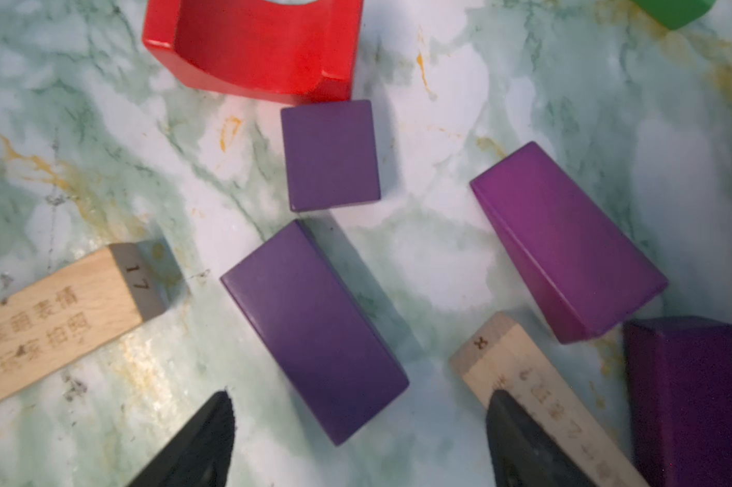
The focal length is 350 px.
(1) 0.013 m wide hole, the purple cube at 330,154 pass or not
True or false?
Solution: false
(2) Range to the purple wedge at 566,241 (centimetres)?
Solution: ~11.6 cm
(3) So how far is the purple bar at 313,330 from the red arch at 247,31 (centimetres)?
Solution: ~9.1 cm
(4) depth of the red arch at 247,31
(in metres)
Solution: ~0.111 m
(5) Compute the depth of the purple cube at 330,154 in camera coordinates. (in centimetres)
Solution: ~11.0 cm
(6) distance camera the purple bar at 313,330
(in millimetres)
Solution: ~109 mm
